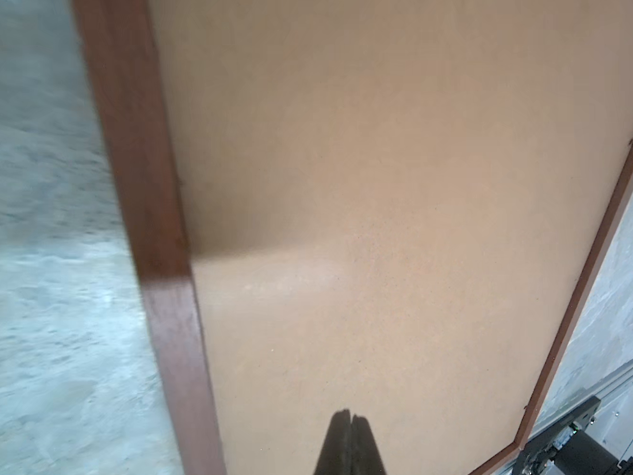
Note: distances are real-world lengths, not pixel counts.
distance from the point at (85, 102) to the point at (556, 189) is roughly 0.24 m
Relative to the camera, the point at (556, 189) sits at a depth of 0.20 m.
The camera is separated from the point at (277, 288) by 0.13 m.
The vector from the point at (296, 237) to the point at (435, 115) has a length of 0.07 m.
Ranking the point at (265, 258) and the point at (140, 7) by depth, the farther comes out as the point at (265, 258).
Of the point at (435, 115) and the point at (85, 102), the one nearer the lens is the point at (85, 102).
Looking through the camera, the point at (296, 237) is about 0.13 m away.
